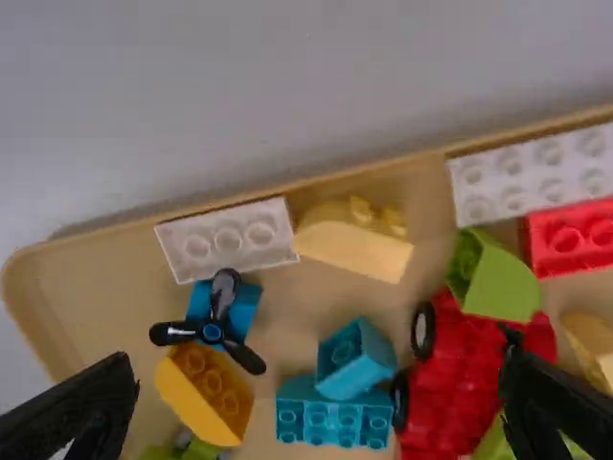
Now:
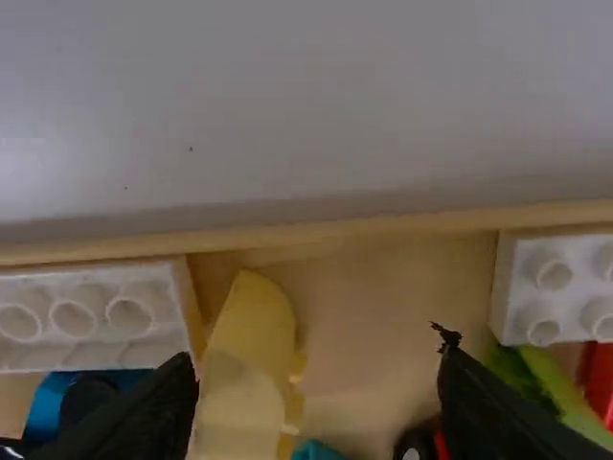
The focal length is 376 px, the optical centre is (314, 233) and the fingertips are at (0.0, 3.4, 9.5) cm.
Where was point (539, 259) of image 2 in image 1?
[465, 169]
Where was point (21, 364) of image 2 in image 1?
[200, 274]
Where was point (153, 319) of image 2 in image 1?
[274, 236]
